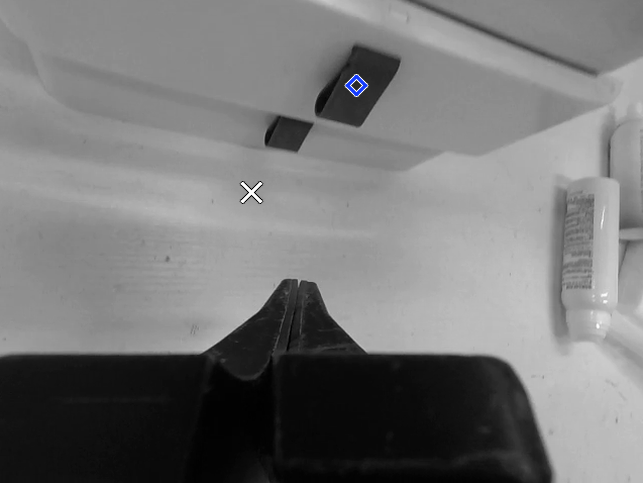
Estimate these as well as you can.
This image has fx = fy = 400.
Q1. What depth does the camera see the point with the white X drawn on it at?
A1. Estimated at 26.3 cm.

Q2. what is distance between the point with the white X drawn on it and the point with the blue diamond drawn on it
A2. Around 12.5 cm, point to point.

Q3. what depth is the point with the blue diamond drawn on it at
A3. It's roughly 15.8 cm from the lens.

